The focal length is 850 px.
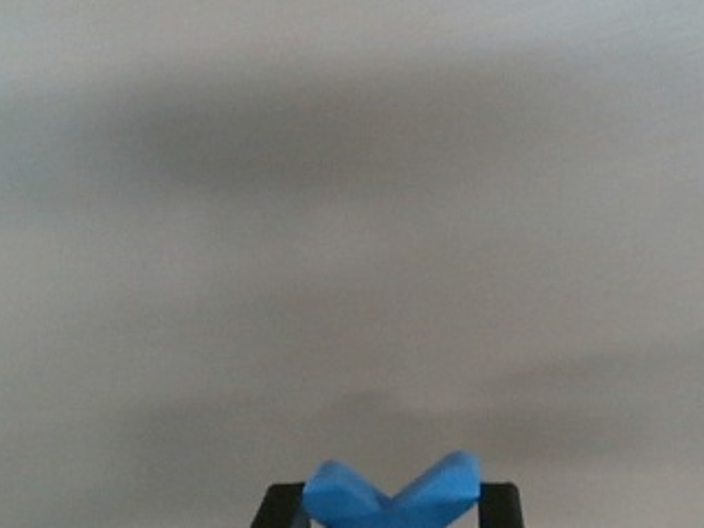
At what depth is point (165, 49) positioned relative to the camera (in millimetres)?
190

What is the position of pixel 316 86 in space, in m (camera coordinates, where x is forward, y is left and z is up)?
(0.187, 0.007, 0.039)

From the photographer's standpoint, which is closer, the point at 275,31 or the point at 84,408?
the point at 275,31

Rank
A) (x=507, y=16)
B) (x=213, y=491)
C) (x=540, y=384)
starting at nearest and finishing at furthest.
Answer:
(x=507, y=16)
(x=540, y=384)
(x=213, y=491)

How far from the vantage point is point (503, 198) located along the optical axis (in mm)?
187

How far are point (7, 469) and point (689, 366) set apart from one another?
16.9 centimetres

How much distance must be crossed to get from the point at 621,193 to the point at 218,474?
119 millimetres

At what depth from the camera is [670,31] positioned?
0.172 meters

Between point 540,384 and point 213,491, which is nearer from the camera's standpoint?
point 540,384

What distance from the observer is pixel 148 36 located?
19.0 centimetres

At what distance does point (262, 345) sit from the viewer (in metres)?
0.205

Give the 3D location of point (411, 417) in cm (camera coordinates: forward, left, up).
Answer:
(20.5, -1.4, -3.6)

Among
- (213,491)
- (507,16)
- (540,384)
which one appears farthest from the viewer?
(213,491)

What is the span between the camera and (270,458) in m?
0.213

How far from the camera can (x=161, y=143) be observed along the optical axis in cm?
19.6

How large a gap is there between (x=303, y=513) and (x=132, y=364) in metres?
0.073

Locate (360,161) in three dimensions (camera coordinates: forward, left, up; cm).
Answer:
(19.0, -0.2, 2.3)

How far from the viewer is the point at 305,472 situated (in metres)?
0.213

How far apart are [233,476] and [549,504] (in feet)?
0.254

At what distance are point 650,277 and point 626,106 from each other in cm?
3.9

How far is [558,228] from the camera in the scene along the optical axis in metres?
0.187

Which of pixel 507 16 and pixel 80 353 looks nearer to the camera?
pixel 507 16

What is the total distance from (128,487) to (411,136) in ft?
0.370
